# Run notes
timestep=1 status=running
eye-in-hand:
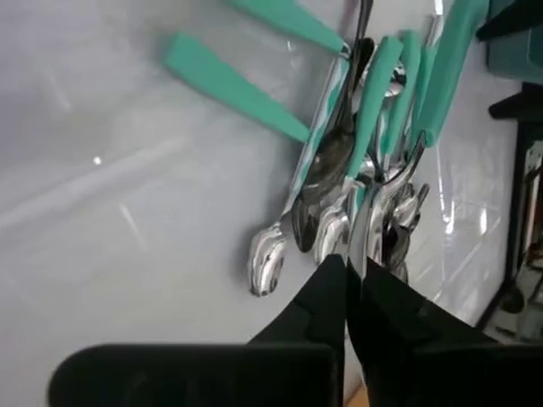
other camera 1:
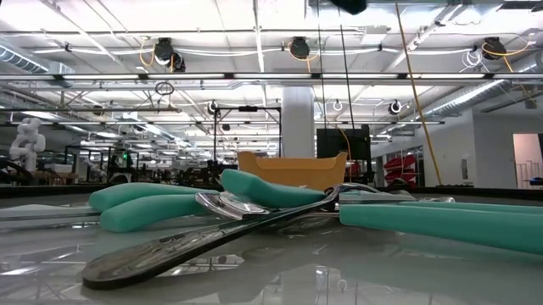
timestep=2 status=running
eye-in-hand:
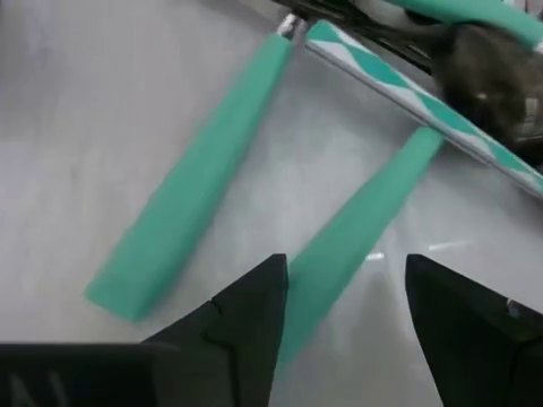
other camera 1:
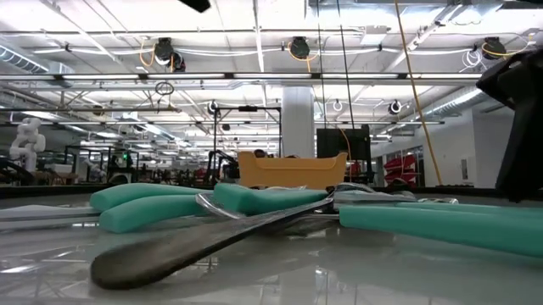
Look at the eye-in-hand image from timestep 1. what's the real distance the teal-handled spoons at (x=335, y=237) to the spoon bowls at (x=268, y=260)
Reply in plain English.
A straight line from the teal-handled spoons at (x=335, y=237) to the spoon bowls at (x=268, y=260) would be 74 millimeters long.
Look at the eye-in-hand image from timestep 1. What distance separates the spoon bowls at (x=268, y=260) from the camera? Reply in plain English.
Relative to the camera, the spoon bowls at (x=268, y=260) sit at a depth of 253 millimeters.
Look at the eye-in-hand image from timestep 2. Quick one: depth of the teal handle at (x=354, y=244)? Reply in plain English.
From where the picture was taken, the teal handle at (x=354, y=244) is about 114 millimeters away.
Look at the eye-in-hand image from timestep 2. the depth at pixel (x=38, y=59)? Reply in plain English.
Along the camera's viewing axis, pixel (x=38, y=59) is 151 millimeters out.
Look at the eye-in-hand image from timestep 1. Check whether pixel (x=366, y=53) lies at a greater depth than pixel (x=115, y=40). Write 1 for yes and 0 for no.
1
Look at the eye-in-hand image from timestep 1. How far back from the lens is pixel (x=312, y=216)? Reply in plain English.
The estimated depth of pixel (x=312, y=216) from the camera is 280 millimeters.
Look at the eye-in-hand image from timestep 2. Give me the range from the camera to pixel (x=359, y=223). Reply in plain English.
Along the camera's viewing axis, pixel (x=359, y=223) is 116 millimeters out.
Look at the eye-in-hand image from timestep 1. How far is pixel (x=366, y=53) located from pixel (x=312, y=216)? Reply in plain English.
Measured in 3D, the distance from pixel (x=366, y=53) to pixel (x=312, y=216) is 131 millimeters.
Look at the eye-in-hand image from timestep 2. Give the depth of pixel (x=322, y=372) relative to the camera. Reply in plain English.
Pixel (x=322, y=372) appears at a camera distance of 112 millimeters.
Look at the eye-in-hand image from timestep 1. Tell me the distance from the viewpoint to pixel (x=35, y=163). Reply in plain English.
From the look of it, pixel (x=35, y=163) is 170 millimeters from the camera.
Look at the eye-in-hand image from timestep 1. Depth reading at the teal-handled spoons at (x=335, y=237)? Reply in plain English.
The depth of the teal-handled spoons at (x=335, y=237) is 301 millimeters.
